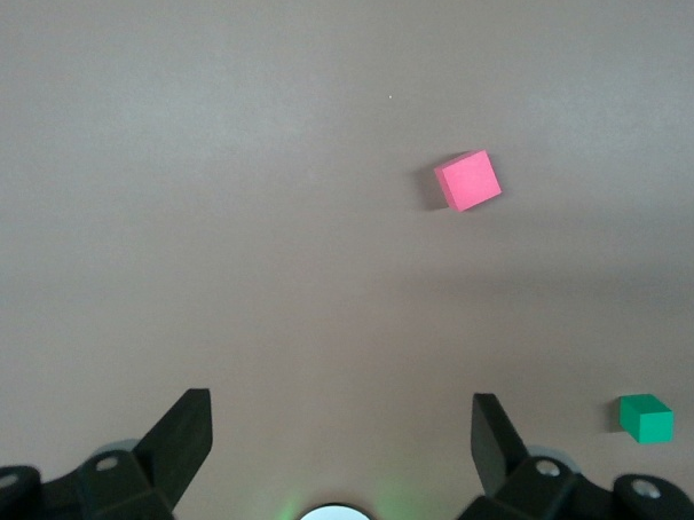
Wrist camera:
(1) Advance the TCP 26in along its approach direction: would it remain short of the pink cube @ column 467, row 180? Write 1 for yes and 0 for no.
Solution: 0
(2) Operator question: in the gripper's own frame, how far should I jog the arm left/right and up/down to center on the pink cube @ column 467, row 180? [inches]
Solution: Move 5.3in to the right and 4.5in up.
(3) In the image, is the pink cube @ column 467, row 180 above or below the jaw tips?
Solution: The pink cube @ column 467, row 180 appears above the jaw tips in the image.
